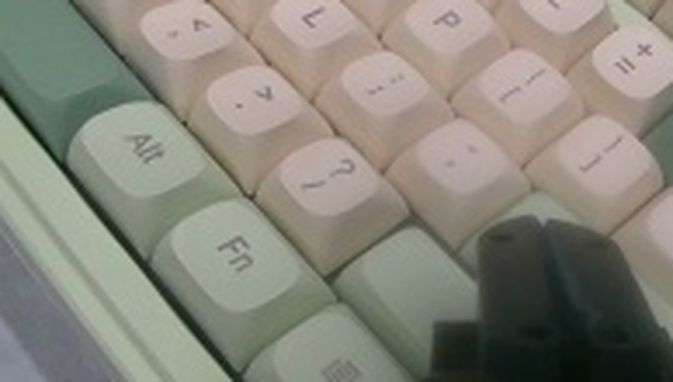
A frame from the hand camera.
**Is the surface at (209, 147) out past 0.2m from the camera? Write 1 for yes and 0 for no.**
0

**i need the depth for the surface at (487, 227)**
0.116m.

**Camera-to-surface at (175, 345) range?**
0.111m.

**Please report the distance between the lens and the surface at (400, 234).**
0.112m.

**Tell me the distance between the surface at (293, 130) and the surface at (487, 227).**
0.034m.

